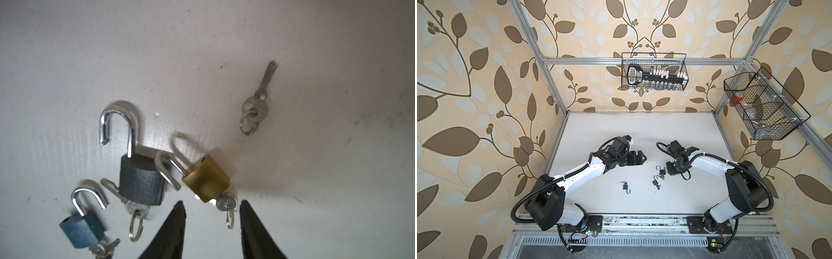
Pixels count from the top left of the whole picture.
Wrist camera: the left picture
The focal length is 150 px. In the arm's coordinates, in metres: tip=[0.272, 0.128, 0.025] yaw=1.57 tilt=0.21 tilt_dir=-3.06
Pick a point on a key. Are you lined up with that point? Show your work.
Key: pixel (225, 203)
Going straight down, the gripper lands at: (211, 198)
Error right in the picture ≈ 0.011 m
Error up in the picture ≈ -0.009 m
Picture right, in the arm's axes = (cos(yaw), sin(yaw)) = (cos(1.57), sin(1.57)) = (0.001, 1.000)
Picture up, in the arm's axes = (-sin(yaw), cos(yaw)) = (-1.000, 0.001)
Move = error right × picture right + error up × picture up = 0.011 × (0.001, 1.000) + (-0.009) × (-1.000, 0.001) = (0.009, 0.011) m
Target = tip + move = (0.272, 0.128) + (0.009, 0.011) = (0.281, 0.139) m
Length of the move = √(0.009² + 0.011²) = 0.014 m
Lined up (within 0.02 m)? 0.014 < 0.02, so yes
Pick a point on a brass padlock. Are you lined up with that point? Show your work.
Brass padlock: pixel (206, 177)
Going straight down, the gripper lands at: (211, 198)
Error right in the picture ≈ -0.003 m
Error up in the picture ≈ 0.016 m
Picture right, in the arm's axes = (cos(yaw), sin(yaw)) = (cos(1.57), sin(1.57)) = (0.001, 1.000)
Picture up, in the arm's axes = (-sin(yaw), cos(yaw)) = (-1.000, 0.001)
Move = error right × picture right + error up × picture up = -0.003 × (0.001, 1.000) + 0.016 × (-1.000, 0.001) = (-0.016, -0.003) m
Target = tip + move = (0.272, 0.128) + (-0.016, -0.003) = (0.256, 0.125) m
Length of the move = √((-0.016)² + (-0.003)²) = 0.016 m
Lined up (within 0.02 m)? 0.016 < 0.02, so yes
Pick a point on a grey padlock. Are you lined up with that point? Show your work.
Grey padlock: pixel (141, 181)
Going straight down, the gripper lands at: (211, 198)
Error right in the picture ≈ -0.046 m
Error up in the picture ≈ 0.015 m
Picture right, in the arm's axes = (cos(yaw), sin(yaw)) = (cos(1.57), sin(1.57)) = (0.001, 1.000)
Picture up, in the arm's axes = (-sin(yaw), cos(yaw)) = (-1.000, 0.001)
Move = error right × picture right + error up × picture up = -0.046 × (0.001, 1.000) + 0.015 × (-1.000, 0.001) = (-0.015, -0.046) m
Target = tip + move = (0.272, 0.128) + (-0.015, -0.046) = (0.257, 0.082) m
Length of the move = √((-0.015)² + (-0.046)²) = 0.048 m
Lined up (within 0.02 m)? 0.048 ≥ 0.02, so no
